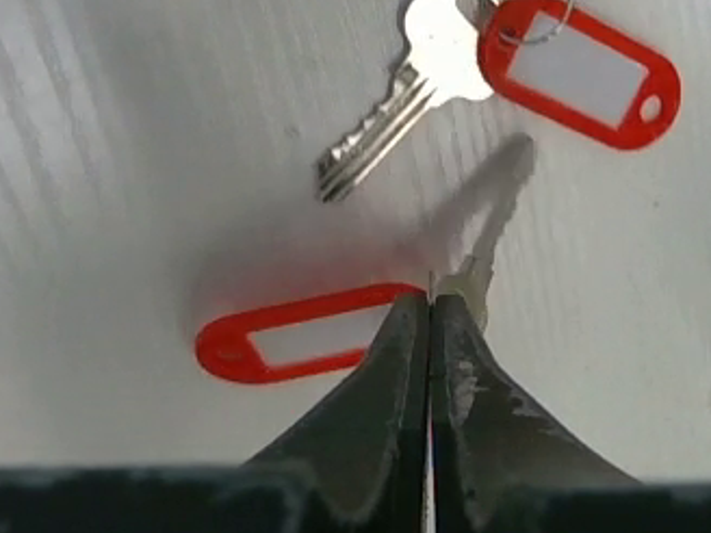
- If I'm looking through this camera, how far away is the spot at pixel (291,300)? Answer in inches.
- 6.9 in
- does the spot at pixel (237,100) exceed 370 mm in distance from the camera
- No
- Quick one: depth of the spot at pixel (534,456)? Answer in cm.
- 7.9 cm
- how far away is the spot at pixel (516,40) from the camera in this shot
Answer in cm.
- 16.0 cm
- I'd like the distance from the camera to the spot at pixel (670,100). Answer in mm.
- 173 mm
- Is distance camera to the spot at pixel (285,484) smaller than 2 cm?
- No
